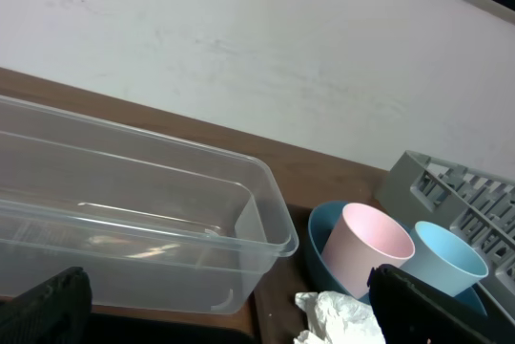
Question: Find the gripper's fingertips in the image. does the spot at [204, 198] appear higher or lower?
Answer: Higher

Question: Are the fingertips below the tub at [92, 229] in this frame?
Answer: Yes

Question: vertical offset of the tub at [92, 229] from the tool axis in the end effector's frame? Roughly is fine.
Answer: 0.04 m down

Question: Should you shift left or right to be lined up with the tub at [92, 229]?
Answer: Left

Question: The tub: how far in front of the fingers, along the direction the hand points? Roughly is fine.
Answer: 0.08 m

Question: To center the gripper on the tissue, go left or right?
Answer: Right

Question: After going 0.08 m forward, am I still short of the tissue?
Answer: Yes

